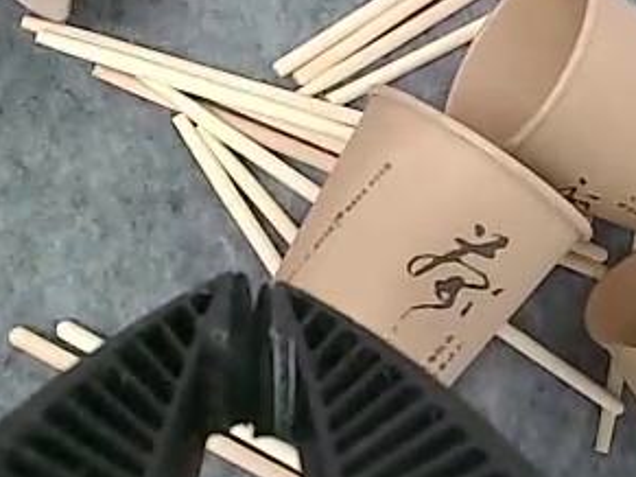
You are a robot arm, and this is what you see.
Check the photo: how much farther is the point at x=554, y=423 than the point at x=342, y=359? Answer in inches. A rough figure will do. Digits only.

9

Check the photo: how much farther is the point at x=597, y=462 than the point at x=27, y=309? Answer in inches. A rough figure will do. Digits only.

2

Estimate the distance that separates the point at x=554, y=423 and the point at x=278, y=40. Answer in inches. A rough figure will do. Digits only.

6

Let me check the distance from the point at x=597, y=462 to the point at x=543, y=9. Answer in inches. A rough figure will do. Digits only.

6

Looking at this photo, what's the depth of the point at x=278, y=40? Answer in inches. A rough figure will do. Digits only.

13

